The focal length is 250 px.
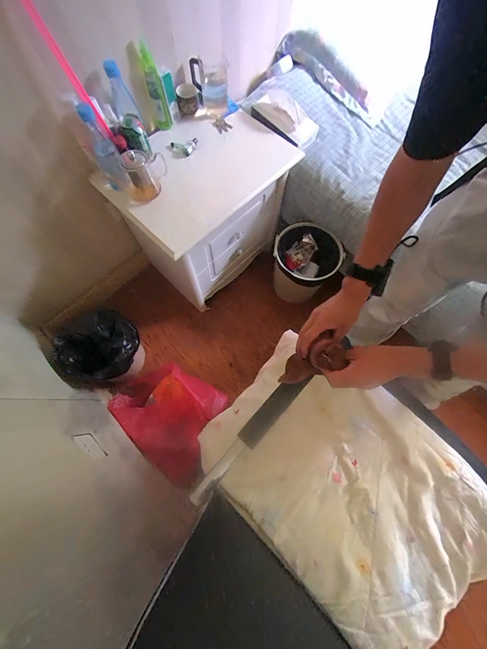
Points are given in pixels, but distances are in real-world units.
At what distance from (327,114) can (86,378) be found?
1.24 meters

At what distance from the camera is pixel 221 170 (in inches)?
31.46

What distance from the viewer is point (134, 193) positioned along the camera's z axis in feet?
2.36

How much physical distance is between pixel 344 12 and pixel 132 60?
854 millimetres

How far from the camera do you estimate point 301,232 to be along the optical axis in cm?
101.3

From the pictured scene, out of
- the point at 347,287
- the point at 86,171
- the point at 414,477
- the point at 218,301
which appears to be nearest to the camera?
the point at 347,287

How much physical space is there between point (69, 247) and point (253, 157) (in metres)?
0.76

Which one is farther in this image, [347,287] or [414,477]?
[414,477]

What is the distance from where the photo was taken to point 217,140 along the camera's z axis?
0.79 meters

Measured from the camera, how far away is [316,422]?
1.941 feet

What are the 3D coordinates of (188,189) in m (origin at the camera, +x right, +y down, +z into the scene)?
(-0.166, -0.407, 0.766)

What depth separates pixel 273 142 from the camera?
80.8 centimetres

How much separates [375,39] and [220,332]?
1.37 metres

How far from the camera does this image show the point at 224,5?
66.5 centimetres

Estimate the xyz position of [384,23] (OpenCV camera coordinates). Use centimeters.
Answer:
(56.9, -121.2, 102.7)

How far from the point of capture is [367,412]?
60.4 cm

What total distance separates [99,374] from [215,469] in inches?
27.23

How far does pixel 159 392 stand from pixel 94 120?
832 millimetres

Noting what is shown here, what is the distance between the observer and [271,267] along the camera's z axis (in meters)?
1.20

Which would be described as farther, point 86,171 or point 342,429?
point 86,171

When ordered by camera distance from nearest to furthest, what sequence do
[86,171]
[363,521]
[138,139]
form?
1. [363,521]
2. [138,139]
3. [86,171]

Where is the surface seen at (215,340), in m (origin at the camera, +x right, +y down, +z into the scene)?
(-0.128, 0.074, 1.181)

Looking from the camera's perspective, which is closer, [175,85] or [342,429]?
[342,429]
